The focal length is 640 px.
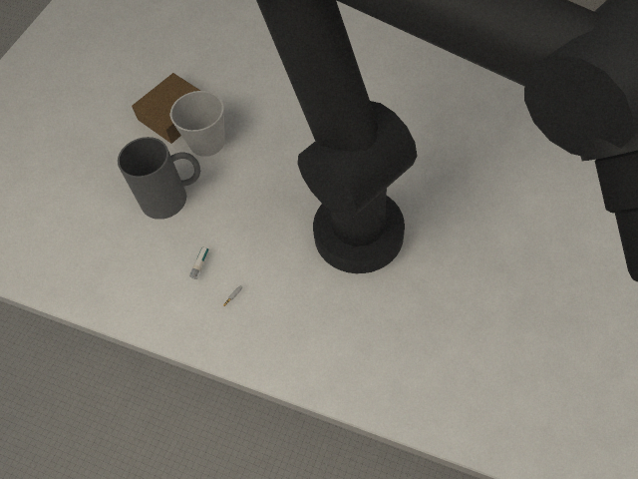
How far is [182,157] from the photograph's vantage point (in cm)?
97.4

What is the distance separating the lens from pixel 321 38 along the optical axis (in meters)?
0.68

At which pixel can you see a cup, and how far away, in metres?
(198,117), 1.098 metres

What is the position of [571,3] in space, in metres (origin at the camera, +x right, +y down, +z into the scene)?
(0.224, -0.209, 0.564)

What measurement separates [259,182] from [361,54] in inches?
13.31

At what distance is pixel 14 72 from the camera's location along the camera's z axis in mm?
1232

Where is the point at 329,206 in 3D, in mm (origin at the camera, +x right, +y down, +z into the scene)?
(14, -44, 845)

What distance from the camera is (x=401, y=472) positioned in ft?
5.19

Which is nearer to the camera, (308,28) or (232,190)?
(308,28)

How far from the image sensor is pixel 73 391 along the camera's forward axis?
174.8cm

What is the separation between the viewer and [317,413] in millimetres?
855

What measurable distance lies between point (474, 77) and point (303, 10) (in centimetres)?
57.2

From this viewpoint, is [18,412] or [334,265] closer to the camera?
[334,265]

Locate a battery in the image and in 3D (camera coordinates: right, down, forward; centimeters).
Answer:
(199,263), at (-18.1, 3.7, 96.7)

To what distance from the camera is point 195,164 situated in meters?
1.00

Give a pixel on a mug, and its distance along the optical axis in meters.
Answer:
[159, 186], 0.963 meters

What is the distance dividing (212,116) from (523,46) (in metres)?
0.65

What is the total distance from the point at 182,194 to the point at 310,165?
0.31 metres

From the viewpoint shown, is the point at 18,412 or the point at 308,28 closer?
the point at 308,28

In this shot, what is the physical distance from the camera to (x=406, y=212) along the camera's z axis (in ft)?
3.30
